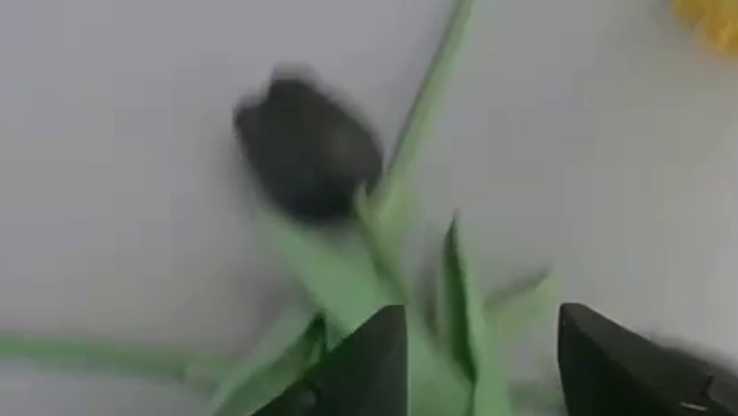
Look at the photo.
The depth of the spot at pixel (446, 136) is 196 mm.
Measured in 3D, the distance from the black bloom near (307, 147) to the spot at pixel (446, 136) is 55 mm.
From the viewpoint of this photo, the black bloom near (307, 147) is 163 mm away.
